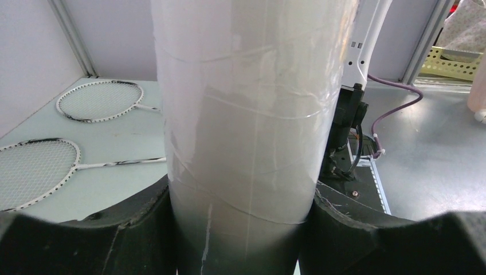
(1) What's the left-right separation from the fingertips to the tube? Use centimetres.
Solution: 0.4 to the right
